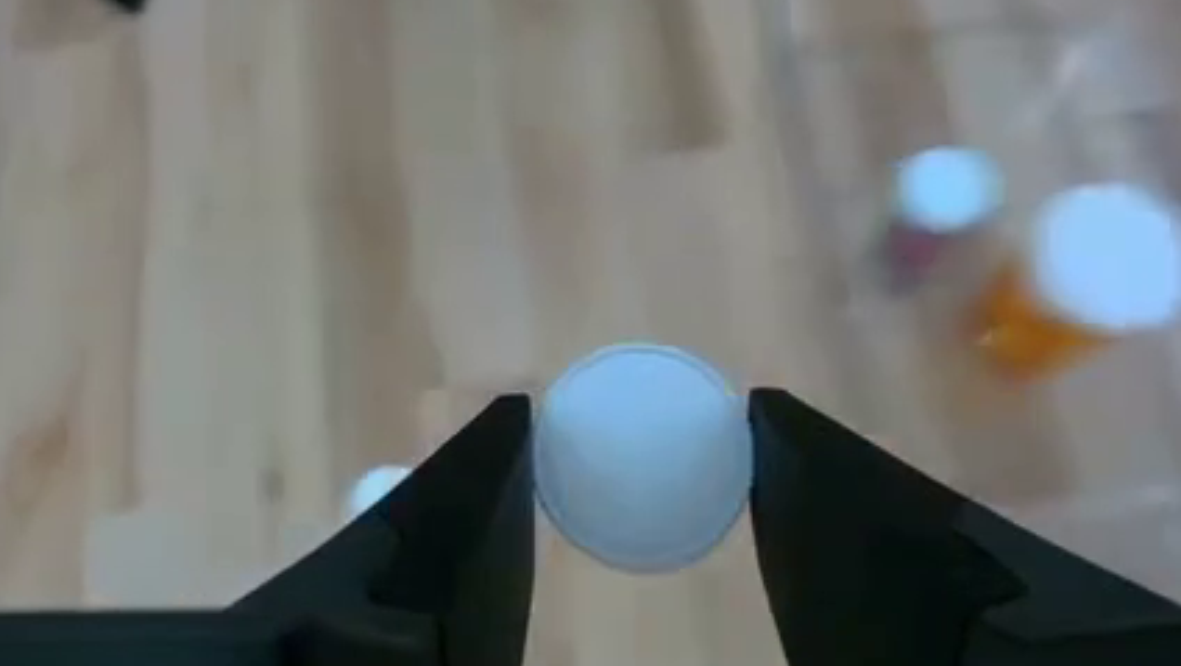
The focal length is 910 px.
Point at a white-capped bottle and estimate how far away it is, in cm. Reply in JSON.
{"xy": [636, 458], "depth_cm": 10.2}
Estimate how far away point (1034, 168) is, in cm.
34.2
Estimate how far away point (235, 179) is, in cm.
37.7
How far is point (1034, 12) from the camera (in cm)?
36.6
